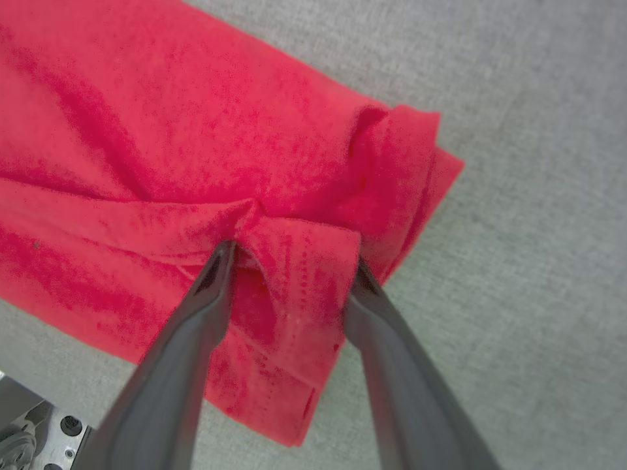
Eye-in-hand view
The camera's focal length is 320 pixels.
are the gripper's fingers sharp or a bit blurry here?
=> they look a bit blurry, especially toward the bottom of the photo.
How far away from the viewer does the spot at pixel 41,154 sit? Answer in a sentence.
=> The camera depth at the spot at pixel 41,154 is 10.9cm.
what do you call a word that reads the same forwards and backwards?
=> a palindrome
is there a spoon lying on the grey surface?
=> no, there's no spoon in view.
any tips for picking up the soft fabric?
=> pinch a raised fold and lift gently
